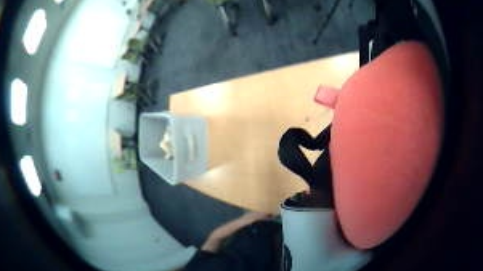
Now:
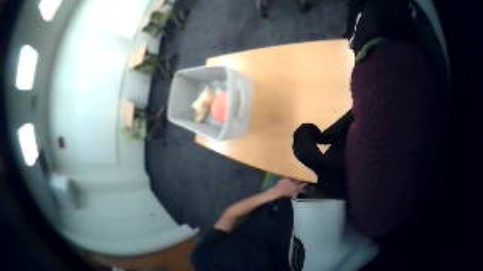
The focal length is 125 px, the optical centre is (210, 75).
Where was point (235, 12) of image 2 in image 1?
[206, 32]
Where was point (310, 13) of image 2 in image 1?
[277, 25]
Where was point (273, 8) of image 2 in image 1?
[241, 25]
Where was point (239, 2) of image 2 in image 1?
[210, 22]
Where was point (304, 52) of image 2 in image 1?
[254, 87]
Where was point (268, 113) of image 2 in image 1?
[224, 152]
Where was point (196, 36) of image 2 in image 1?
[173, 60]
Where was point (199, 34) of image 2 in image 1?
[176, 58]
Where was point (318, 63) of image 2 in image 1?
[270, 99]
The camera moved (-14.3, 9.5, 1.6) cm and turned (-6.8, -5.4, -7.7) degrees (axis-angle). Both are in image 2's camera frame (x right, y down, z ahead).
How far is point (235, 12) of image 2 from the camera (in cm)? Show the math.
In image 1: (206, 32)
Lens distortion: too large to triangulate
Depth by eye ~ 159.1 cm
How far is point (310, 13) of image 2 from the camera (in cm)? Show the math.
In image 1: (277, 25)
Lens distortion: too large to triangulate
Depth by eye ~ 89.9 cm
